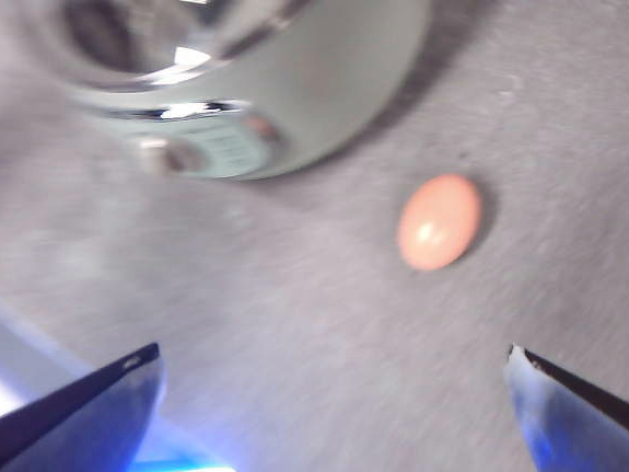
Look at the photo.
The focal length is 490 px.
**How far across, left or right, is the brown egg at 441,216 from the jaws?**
0.061 m right

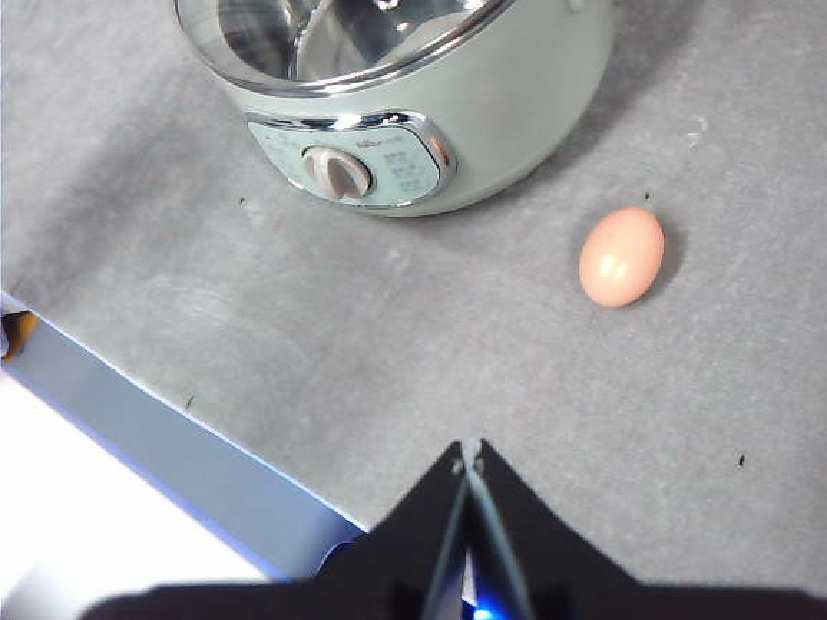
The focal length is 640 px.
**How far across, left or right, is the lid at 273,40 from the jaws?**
0.131 m left

